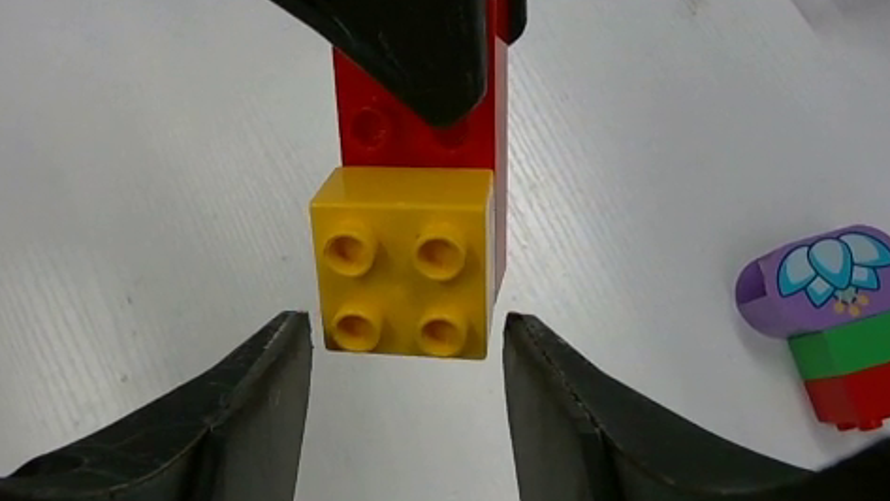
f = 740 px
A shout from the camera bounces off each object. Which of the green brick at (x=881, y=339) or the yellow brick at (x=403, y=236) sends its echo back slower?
the green brick
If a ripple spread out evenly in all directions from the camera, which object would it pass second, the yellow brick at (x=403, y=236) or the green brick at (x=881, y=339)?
the green brick
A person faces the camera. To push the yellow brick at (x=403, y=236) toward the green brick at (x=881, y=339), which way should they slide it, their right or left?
left
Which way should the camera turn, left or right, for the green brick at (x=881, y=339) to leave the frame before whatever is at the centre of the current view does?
left
